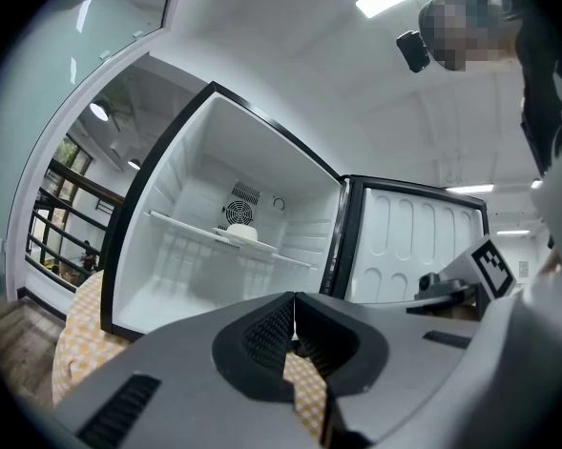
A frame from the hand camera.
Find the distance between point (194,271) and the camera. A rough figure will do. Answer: 360 mm
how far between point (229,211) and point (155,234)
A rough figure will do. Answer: 205 mm
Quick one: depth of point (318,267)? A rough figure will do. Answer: 339 mm
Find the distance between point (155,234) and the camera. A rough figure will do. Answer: 277 mm
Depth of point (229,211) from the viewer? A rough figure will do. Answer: 414 mm
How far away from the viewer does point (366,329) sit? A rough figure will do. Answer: 51 mm
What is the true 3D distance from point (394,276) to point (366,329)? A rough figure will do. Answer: 294 mm
